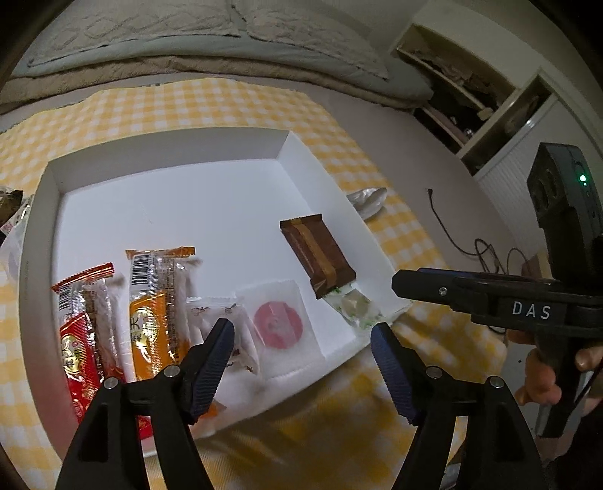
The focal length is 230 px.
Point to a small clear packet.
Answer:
(244, 335)

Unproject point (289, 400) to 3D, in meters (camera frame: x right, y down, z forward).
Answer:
(-0.008, 0.097, 0.154)

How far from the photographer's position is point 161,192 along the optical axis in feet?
0.62

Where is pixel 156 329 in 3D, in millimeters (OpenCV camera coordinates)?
(-88, 39, 126)

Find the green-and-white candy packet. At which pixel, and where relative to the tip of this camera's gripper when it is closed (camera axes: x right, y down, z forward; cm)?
[356,305], offset (4.8, 0.0, 7.4)

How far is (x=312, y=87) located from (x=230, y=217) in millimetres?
650

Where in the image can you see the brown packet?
(319, 256)

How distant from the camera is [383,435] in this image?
0.526ft

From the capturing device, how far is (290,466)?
0.413 feet

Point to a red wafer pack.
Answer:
(84,331)

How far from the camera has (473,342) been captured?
10.50 inches

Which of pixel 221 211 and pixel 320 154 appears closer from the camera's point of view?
pixel 221 211

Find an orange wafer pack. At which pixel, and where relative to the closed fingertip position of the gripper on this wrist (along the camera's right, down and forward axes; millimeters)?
(158,305), offset (-91, -9, 3)

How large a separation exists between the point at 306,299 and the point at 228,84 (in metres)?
0.43

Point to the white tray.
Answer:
[169, 151]

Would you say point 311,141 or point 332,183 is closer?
point 332,183

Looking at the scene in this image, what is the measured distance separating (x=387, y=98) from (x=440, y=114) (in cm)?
54.6

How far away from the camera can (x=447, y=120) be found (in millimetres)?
1015

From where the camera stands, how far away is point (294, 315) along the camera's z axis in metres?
0.19

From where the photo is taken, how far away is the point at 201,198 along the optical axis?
204 mm

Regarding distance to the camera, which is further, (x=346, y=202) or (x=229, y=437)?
(x=346, y=202)

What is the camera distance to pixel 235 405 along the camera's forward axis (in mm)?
137

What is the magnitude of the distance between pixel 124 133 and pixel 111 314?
0.24 metres
